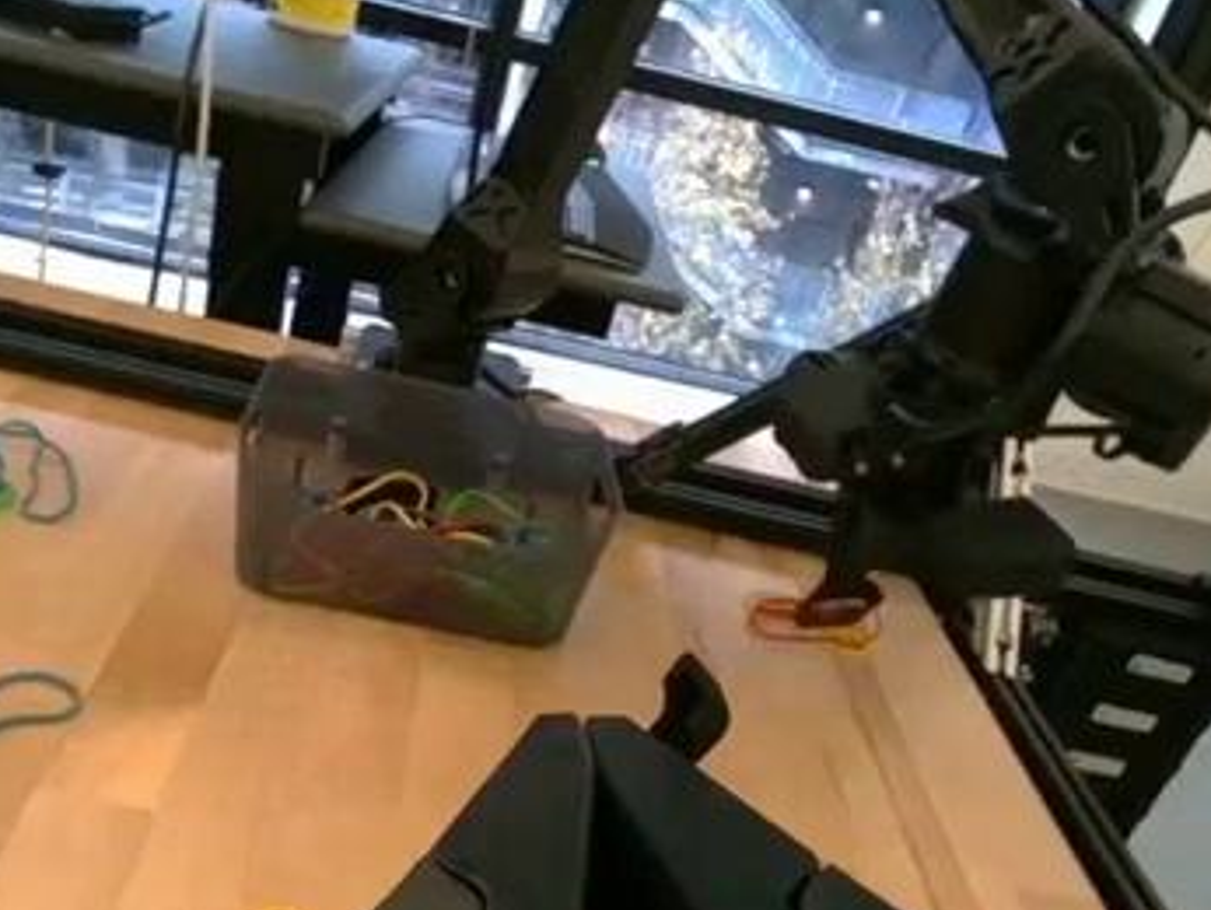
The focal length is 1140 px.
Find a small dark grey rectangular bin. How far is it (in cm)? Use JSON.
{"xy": [348, 428], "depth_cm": 66.5}
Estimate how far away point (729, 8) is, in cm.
306.2
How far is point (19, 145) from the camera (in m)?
2.621
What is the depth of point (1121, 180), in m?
0.465
